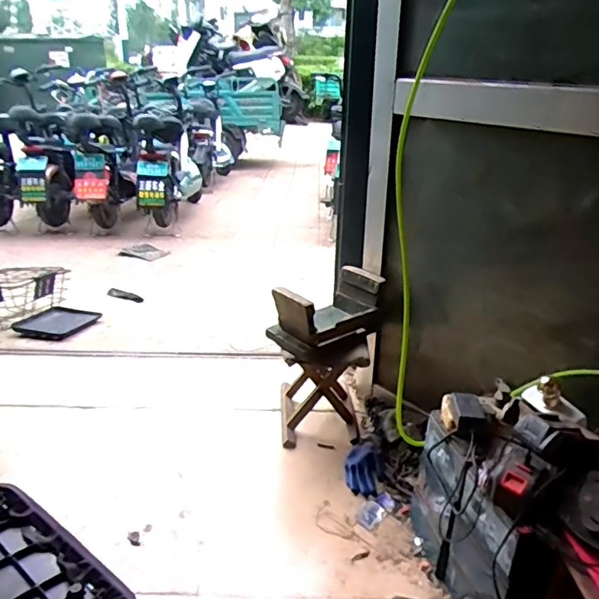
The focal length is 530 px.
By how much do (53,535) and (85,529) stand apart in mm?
767

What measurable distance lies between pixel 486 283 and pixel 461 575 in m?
0.642

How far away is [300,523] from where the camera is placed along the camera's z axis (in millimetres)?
1191

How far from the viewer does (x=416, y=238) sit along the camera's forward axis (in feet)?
4.331

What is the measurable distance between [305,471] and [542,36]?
1096 millimetres

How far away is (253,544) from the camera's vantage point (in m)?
1.132

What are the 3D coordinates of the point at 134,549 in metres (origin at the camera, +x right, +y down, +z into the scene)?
(-0.353, 0.537, 1.131)

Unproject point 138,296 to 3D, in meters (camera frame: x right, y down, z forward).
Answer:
(-0.778, -0.013, 2.547)

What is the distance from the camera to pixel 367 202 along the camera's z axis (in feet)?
4.595

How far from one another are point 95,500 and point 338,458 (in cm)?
61.1

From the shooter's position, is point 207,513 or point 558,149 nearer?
point 558,149

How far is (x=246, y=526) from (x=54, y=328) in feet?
4.241

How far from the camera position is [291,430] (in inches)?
57.11

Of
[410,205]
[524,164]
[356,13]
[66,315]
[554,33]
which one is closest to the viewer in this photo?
[554,33]

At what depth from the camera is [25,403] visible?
66.16 inches

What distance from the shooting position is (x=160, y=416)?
63.14 inches

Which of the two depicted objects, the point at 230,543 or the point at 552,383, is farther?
the point at 230,543

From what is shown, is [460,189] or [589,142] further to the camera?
[460,189]

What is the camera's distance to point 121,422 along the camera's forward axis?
1582mm

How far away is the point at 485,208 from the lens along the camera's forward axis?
1193mm

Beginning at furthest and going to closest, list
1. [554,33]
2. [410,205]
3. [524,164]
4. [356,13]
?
1. [356,13]
2. [410,205]
3. [524,164]
4. [554,33]

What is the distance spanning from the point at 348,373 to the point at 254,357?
35.5 cm

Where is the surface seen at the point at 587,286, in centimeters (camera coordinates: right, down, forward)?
(61.4, -2.8, 112.2)
